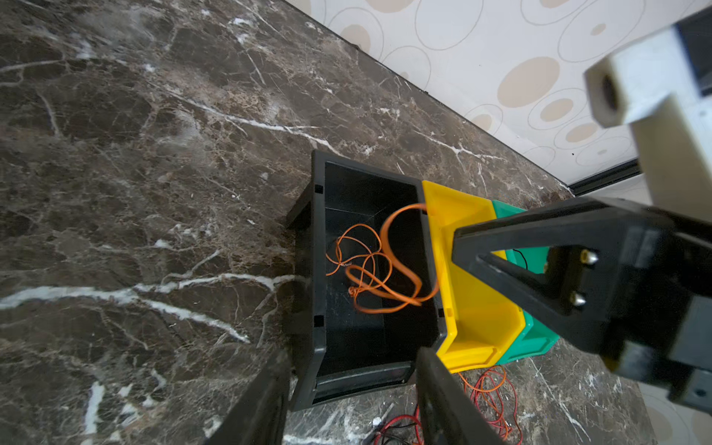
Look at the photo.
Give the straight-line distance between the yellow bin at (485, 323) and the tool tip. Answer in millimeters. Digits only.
261
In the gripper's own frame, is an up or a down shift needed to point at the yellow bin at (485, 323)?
down
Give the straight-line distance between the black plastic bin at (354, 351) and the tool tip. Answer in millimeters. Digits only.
162
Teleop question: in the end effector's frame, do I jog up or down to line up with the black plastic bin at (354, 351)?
down
